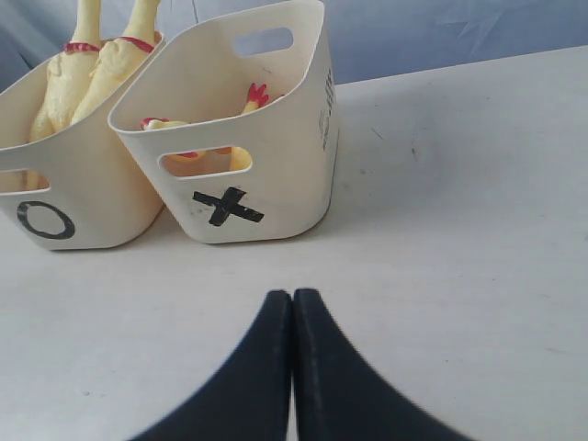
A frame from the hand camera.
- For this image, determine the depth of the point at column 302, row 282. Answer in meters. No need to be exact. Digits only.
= 0.38
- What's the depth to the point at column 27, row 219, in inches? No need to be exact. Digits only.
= 18
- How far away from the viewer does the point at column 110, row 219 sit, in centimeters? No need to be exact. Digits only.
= 46
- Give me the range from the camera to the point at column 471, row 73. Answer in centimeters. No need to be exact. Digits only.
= 57
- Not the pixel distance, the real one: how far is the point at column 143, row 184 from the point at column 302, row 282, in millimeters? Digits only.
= 206
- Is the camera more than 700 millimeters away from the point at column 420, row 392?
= No
